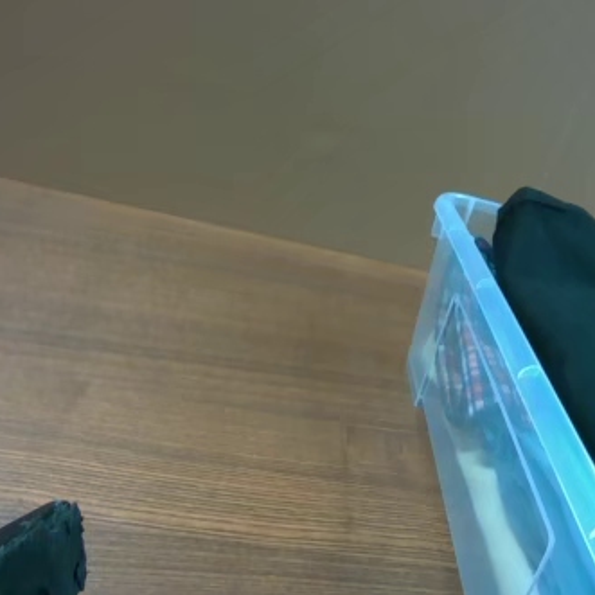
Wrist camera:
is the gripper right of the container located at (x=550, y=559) No.
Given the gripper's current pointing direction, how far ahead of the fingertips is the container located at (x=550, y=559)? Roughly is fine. Moving straight along its axis, the tool tip reaches the level of the container located at (x=550, y=559) after 8 cm.
